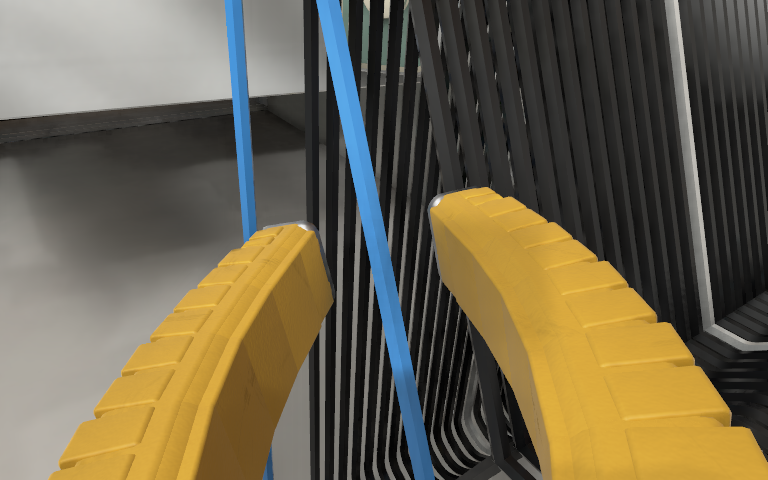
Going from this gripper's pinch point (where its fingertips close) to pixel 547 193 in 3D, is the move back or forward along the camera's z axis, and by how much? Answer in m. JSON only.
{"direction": "forward", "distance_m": 0.034}

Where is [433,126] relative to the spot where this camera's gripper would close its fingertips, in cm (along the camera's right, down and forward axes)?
(1.7, -4.1, 0.8)

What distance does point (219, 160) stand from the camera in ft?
4.04

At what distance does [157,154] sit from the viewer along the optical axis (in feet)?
4.08

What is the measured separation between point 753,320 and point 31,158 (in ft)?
4.37

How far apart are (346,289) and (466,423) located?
21.6cm

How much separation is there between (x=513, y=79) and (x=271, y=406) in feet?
0.45

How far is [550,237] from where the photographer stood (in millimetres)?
120

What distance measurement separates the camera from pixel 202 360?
105mm

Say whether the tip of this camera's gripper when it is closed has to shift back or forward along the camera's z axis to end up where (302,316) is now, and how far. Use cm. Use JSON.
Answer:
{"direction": "back", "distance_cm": 2.1}

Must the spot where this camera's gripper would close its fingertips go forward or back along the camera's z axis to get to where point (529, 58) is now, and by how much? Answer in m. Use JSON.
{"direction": "forward", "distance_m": 0.027}

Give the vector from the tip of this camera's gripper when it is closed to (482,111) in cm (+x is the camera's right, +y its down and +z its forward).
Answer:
(3.5, -4.8, 1.9)

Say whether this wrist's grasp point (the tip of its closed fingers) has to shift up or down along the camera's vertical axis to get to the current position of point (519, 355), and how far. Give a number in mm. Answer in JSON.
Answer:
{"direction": "down", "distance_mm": 17}

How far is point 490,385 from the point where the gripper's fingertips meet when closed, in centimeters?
6.3

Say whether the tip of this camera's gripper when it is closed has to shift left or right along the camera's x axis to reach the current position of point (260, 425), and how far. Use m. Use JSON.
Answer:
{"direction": "left", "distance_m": 0.025}

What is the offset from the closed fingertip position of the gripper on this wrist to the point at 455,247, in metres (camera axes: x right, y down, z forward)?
(0.020, -0.002, -0.027)

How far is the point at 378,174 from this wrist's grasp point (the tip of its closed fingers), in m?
1.03

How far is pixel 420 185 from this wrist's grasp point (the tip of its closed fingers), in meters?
0.14

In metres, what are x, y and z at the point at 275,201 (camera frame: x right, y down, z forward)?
(-0.212, -0.075, 1.064)

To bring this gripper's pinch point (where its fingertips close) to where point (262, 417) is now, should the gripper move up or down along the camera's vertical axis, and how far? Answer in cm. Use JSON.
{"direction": "down", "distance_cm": 3.4}
